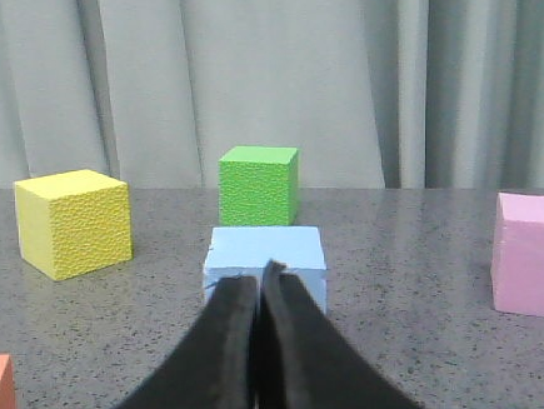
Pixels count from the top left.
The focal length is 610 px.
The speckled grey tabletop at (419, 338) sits 14 in from the camera.
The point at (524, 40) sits 25 in from the camera.
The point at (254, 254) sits 12 in from the camera.
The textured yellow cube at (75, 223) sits 17 in from the camera.
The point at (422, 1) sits 24 in from the camera.
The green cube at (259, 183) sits 20 in from the camera.
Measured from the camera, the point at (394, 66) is 25 in away.
